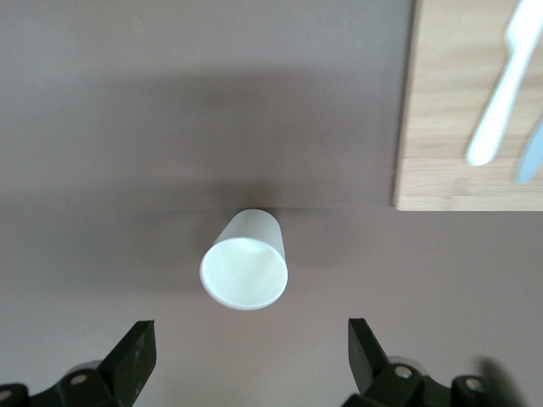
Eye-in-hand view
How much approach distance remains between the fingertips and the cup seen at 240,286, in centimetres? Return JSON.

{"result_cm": 15.4}

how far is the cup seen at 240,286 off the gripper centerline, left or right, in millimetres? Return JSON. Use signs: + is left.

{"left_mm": 20}

